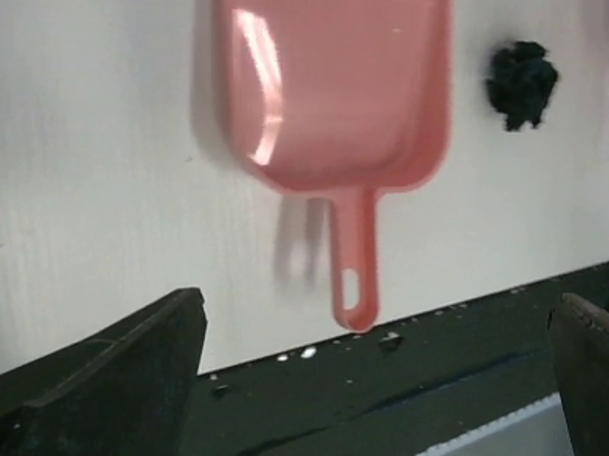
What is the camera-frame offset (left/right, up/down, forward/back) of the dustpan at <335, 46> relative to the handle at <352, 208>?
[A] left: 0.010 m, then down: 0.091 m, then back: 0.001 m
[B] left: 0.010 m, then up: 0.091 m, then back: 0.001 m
B
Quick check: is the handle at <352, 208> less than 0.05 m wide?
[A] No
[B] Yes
B
